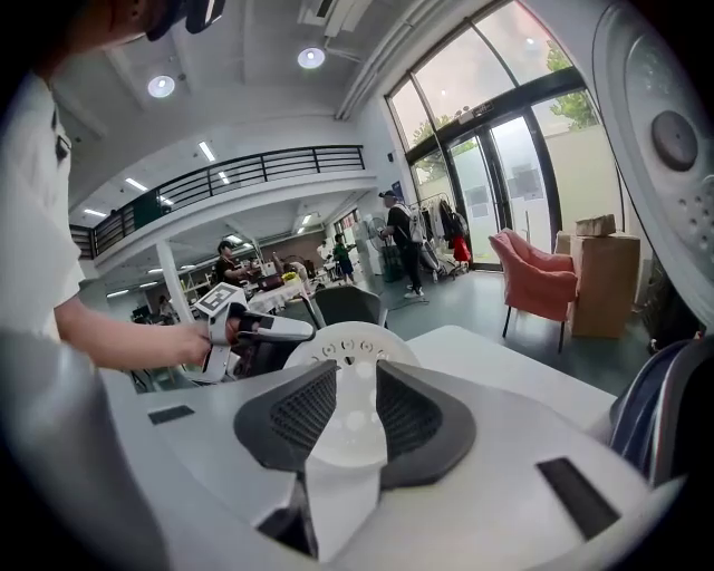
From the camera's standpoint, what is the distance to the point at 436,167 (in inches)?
109.68

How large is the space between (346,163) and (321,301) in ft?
14.165

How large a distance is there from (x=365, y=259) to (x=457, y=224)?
293.3 cm

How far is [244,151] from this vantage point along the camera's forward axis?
3.003 m

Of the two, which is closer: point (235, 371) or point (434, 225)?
point (235, 371)

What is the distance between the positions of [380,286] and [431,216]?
5.527 ft

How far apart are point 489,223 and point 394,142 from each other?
2.635 m

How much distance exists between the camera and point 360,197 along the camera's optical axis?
500.0 centimetres

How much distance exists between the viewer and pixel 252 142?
3038 millimetres

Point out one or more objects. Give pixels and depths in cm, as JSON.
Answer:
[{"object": "tray", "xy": [351, 352], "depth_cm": 22.6}]

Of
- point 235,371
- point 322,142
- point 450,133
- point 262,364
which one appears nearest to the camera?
point 235,371

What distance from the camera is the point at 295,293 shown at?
183.0 centimetres

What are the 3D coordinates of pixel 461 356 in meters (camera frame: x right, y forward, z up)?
(0.243, 0.338, -0.184)

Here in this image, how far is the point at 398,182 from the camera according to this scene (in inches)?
134.55

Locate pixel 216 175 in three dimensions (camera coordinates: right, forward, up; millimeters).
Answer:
(-3198, 2816, 2328)

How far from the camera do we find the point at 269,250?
561.4 cm

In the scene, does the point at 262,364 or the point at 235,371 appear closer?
the point at 235,371

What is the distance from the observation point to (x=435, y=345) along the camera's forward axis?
0.406 metres
